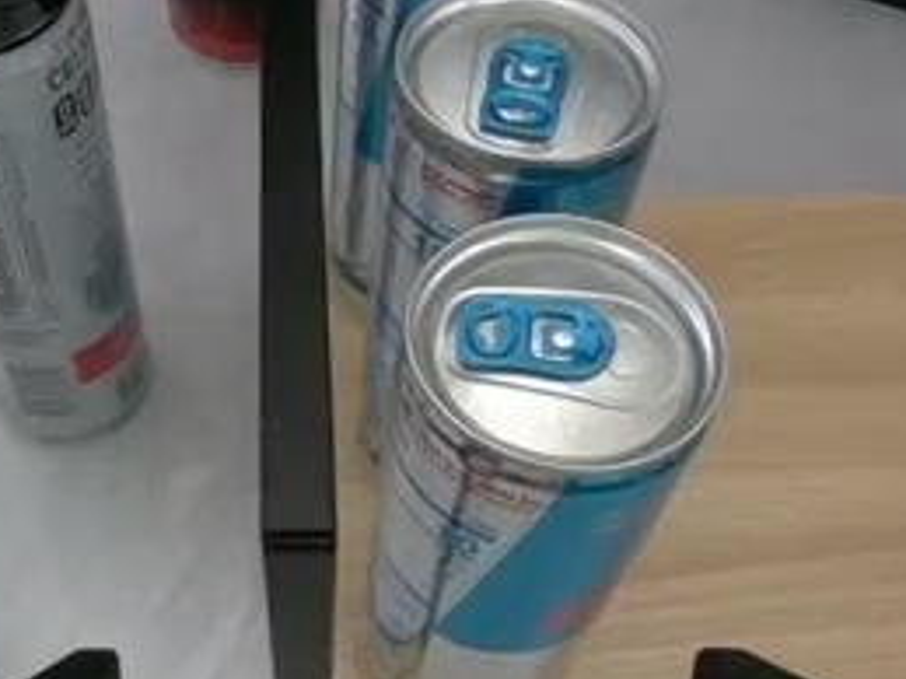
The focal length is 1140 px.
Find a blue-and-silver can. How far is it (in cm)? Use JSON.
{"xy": [568, 341], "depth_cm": 18.3}
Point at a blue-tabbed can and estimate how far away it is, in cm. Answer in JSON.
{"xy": [529, 61], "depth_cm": 21.6}
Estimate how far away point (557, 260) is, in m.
0.19
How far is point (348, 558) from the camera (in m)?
0.31
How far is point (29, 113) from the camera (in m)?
0.27
